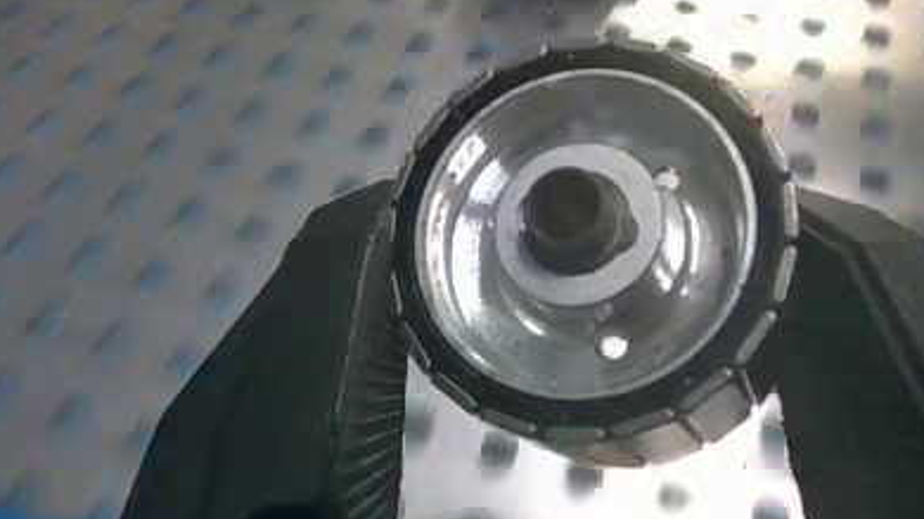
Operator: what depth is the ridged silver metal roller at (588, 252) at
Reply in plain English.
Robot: I'd estimate 3.4 inches.
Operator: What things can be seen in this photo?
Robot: A round metal part with a segmented rim, two dark gripper fingers, and a metal surface dotted with rows of holes.
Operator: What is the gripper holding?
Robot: A round metal part with a segmented rim
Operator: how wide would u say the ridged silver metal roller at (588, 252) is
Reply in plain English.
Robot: I'd put it at 1.5 inches.
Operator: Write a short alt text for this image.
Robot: A wrist camera view of a shiny round metal part between two black gripper fingers above a perforated metal surface.
